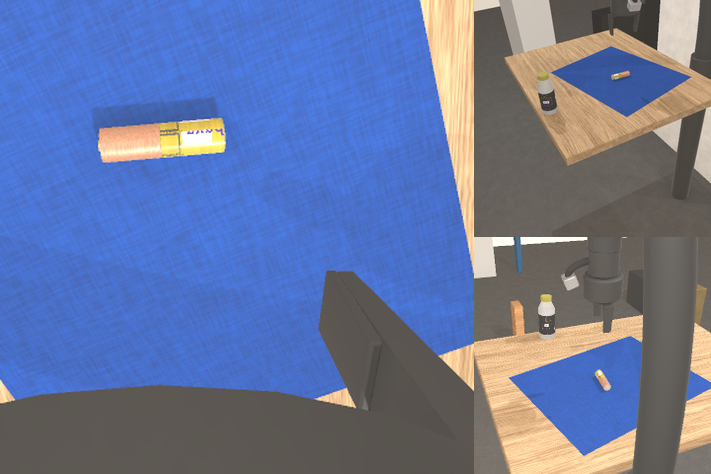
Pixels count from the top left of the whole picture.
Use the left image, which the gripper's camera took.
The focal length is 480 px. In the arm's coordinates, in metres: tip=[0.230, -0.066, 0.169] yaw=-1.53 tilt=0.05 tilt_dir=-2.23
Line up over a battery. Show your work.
Battery: pixel (162, 140)
Spot straight below the gripper: (147, 114)
Gap right in the picture ~ 0.007 m
Gap up in the picture ~ -0.009 m
Picture right, in the arm's axes = (cos(yaw), sin(yaw)) = (cos(-1.53), sin(-1.53)) = (0.041, -0.999)
Picture up, in the arm's axes = (-sin(yaw), cos(yaw)) = (0.999, 0.041)
Move = gap right * picture right + gap up * picture up = 0.007 * (0.041, -0.999) + (-0.009) * (0.999, 0.041) = (-0.009, -0.007) m
Goal = tip + move = (0.230, -0.066) + (-0.009, -0.007) = (0.221, -0.073) m
Length of the move = sqrt((-0.009)**2 + (-0.007)**2) = 0.011 m
Lined up before the move (within 0.02 m)? 0.011 < 0.02, so yes
